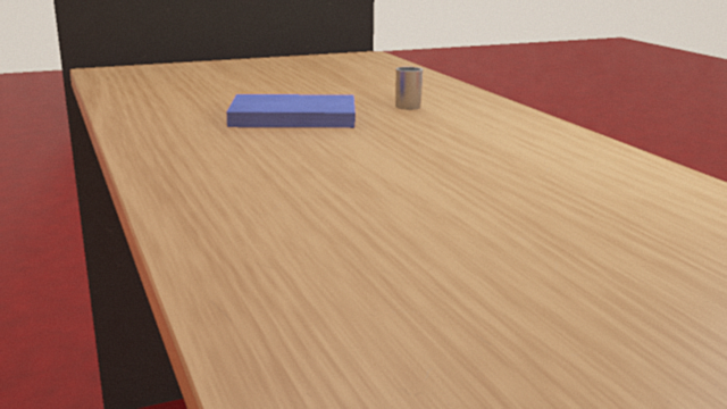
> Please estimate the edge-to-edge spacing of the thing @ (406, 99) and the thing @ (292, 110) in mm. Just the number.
59
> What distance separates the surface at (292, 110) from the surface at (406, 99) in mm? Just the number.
175
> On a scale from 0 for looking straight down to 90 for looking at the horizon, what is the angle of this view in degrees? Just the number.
69
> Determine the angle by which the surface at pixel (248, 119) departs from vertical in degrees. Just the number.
0
